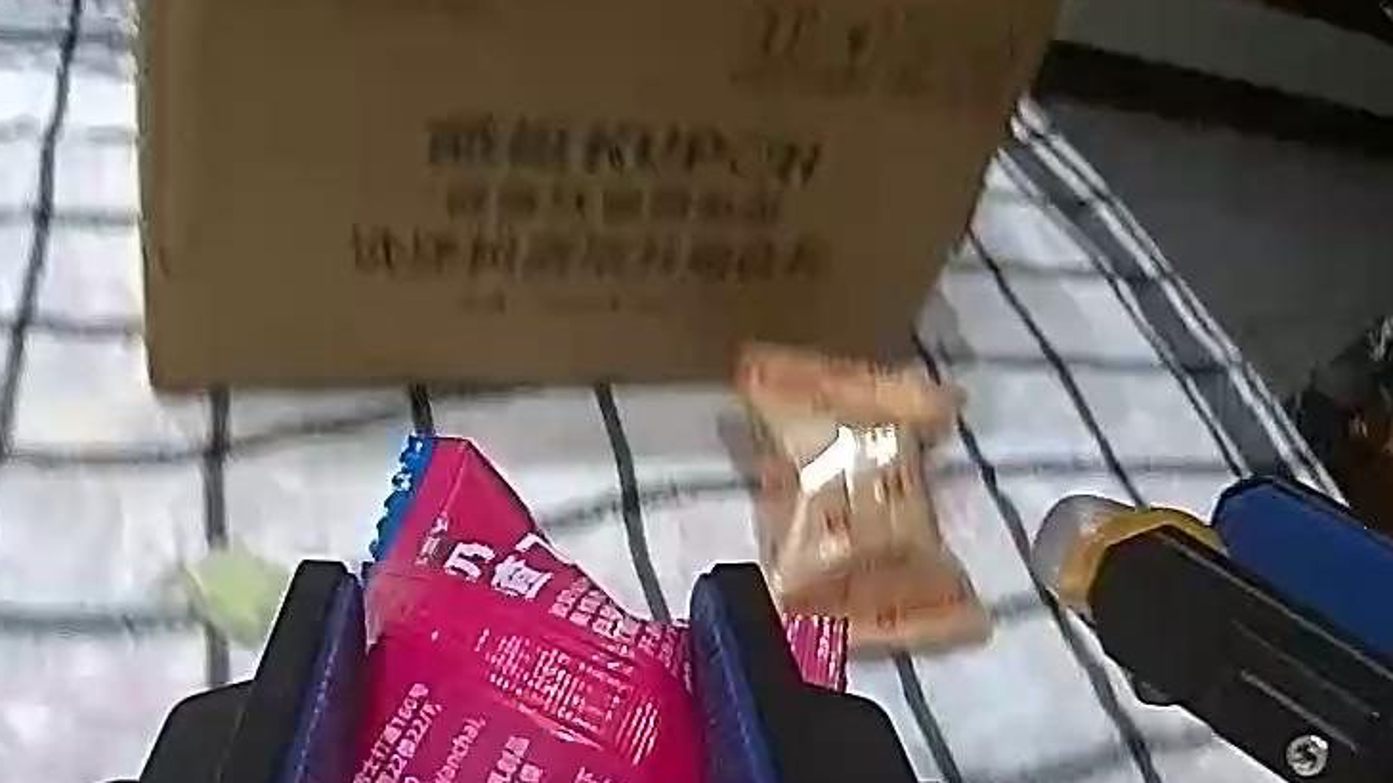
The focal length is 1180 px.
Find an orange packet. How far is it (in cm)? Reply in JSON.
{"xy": [851, 539], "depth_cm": 28.2}
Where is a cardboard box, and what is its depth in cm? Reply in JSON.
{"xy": [543, 65], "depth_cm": 26.0}
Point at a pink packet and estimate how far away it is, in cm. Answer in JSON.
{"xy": [534, 764], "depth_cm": 10.9}
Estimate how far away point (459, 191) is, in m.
0.280
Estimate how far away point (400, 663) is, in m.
0.113
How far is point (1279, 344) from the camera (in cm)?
175.7
